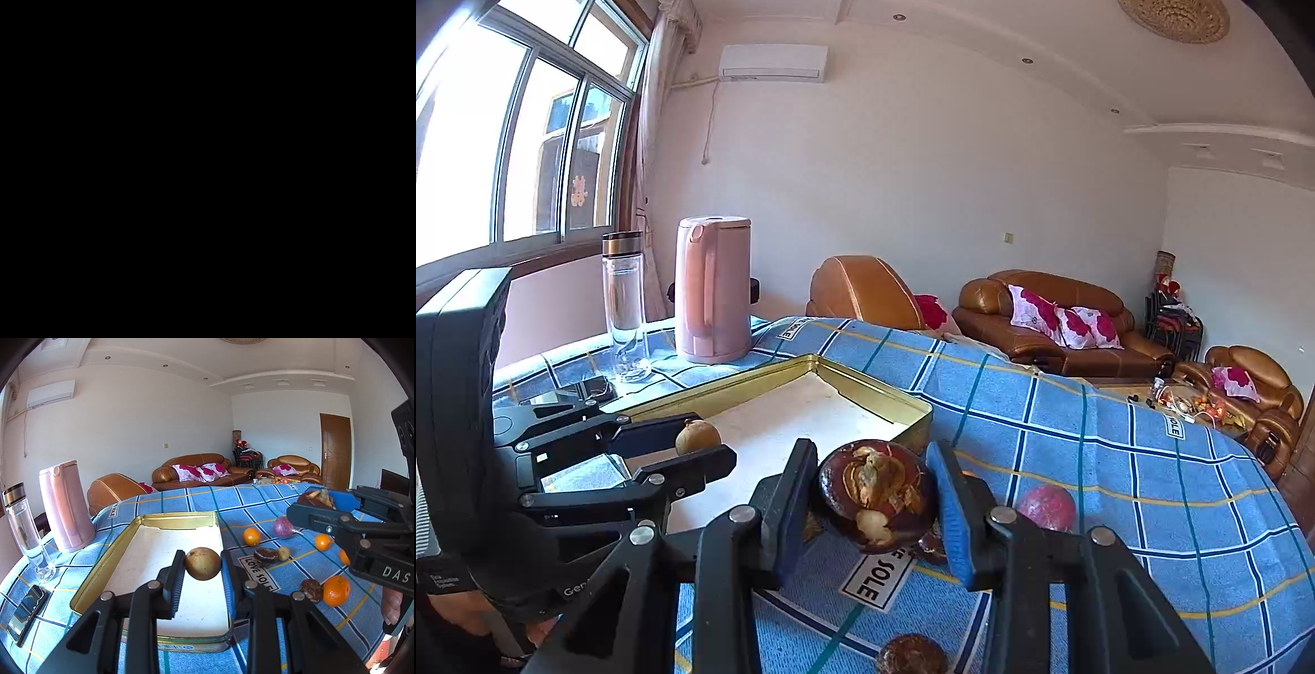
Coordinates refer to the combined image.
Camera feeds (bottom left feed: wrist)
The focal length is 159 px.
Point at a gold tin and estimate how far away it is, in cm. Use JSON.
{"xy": [144, 520], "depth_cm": 37.1}
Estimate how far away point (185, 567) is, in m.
0.107
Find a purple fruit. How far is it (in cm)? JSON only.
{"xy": [283, 528], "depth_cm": 29.5}
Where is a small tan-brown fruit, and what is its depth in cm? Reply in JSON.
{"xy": [202, 563], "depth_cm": 10.2}
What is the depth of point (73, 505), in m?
0.291
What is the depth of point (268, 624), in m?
0.049
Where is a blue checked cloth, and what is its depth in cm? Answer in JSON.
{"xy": [258, 498], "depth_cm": 46.6}
